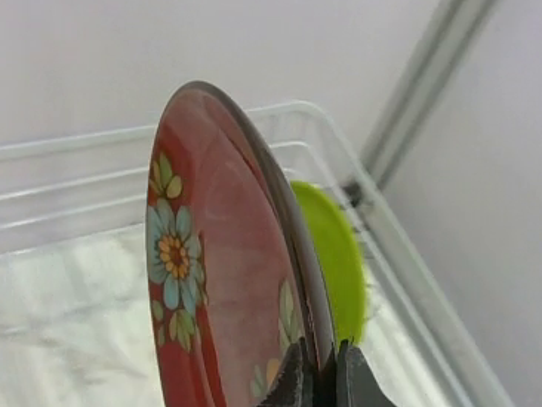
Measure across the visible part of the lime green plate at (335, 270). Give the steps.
True size ≈ 10.9 cm
Opposite edges: (317, 185), (361, 339)
Apparent size = sqrt((361 - 317)^2 + (339 - 185)^2) = 160 px
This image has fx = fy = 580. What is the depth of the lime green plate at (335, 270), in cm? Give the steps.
Depth = focal length * true size / apparent size = 580 * 10.9 / 160 = 39.5 cm
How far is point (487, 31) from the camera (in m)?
0.443
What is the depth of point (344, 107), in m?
0.506
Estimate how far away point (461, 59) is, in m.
0.473
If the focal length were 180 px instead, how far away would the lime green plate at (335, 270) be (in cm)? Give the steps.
Depth = focal length * true size / apparent size = 180 * 10.9 / 160 = 12.3 cm
